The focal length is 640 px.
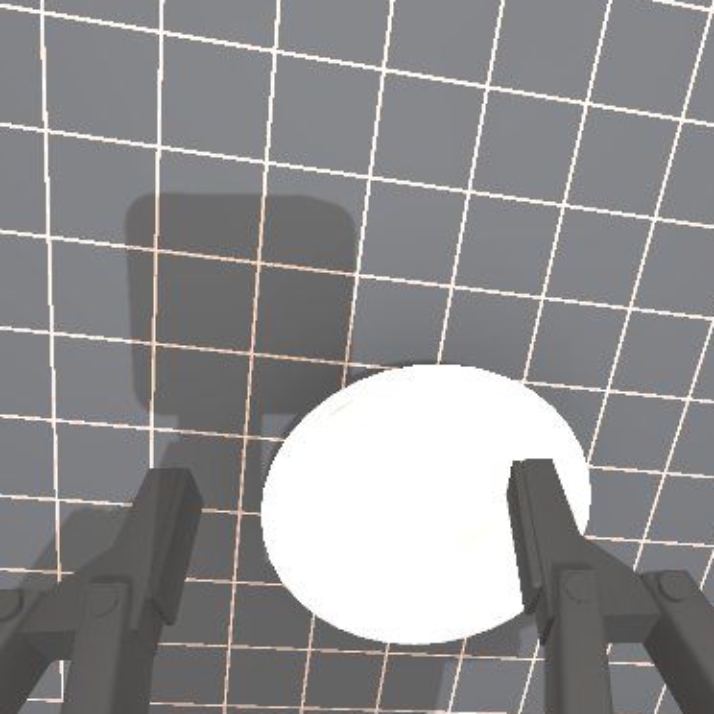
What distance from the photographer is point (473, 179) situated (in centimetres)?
13.6

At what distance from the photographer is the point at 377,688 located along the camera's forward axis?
19.2cm

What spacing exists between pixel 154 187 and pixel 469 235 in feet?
0.22

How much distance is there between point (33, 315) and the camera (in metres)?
0.15

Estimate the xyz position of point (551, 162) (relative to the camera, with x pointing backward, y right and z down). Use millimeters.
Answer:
(-134, 43, -43)

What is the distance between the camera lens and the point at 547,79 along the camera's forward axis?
128 millimetres

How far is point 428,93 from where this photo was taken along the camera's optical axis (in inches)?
5.08

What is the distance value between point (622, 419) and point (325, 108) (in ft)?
0.34

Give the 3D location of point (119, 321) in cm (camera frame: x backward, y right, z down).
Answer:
(-14.8, -5.2, -0.8)

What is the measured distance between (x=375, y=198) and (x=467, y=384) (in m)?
0.05

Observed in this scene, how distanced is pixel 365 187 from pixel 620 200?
5.7 centimetres

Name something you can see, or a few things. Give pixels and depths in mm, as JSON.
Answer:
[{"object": "bowl", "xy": [411, 501], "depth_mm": 163}]

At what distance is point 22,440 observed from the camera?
0.16 meters

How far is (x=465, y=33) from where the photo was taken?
12.5 cm

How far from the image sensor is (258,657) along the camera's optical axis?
0.613ft
